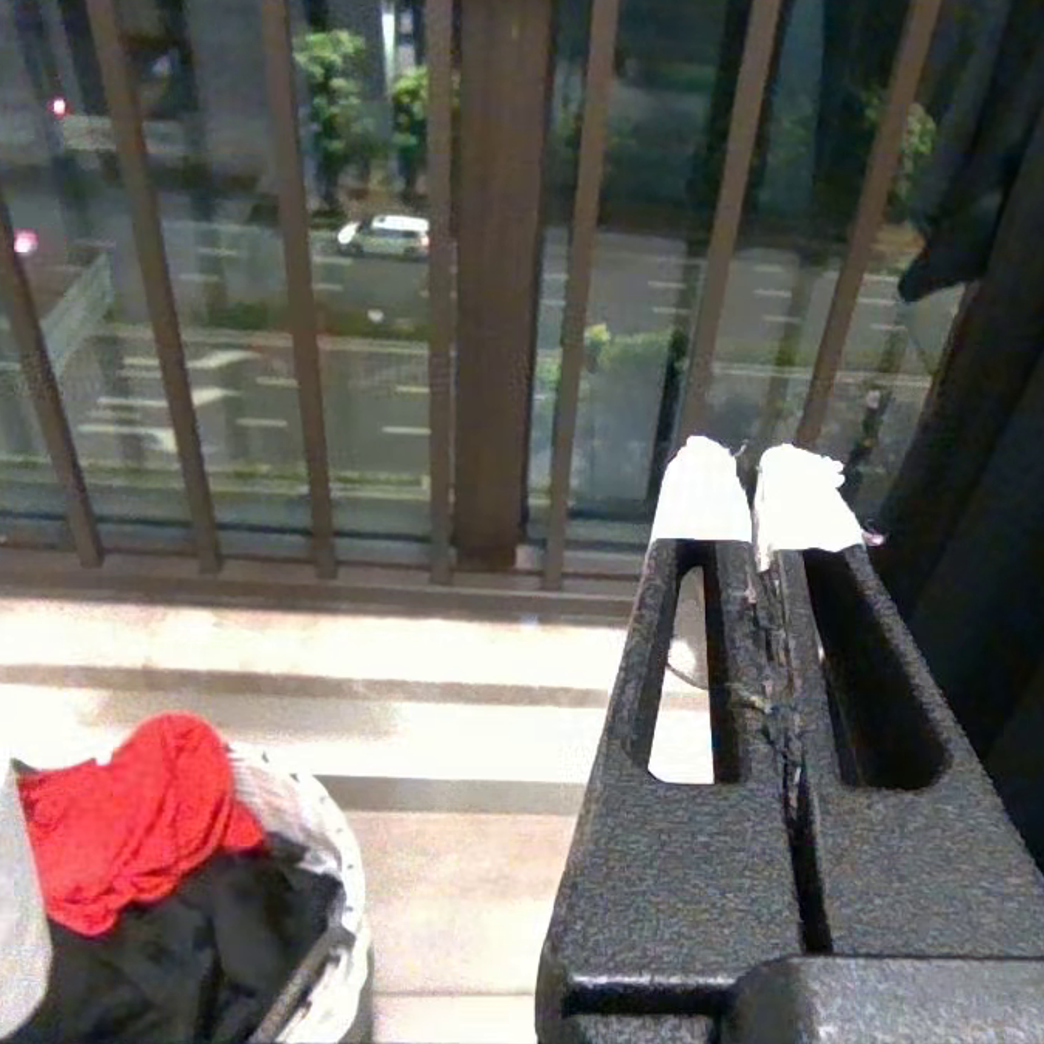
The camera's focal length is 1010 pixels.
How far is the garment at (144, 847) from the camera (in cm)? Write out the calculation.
Actual size ≈ 12.1 cm
Edge pixels: (105, 764), (166, 894)
Size in pixels = √((166 - 105)² + (894 - 764)²) = 144 px
Distance from the camera = focal length · actual size / size in pixels = 1010 · 12.1 / 144 = 84.9 cm
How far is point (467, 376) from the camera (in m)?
1.005
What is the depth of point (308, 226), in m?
0.915
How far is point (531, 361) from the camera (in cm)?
99.4
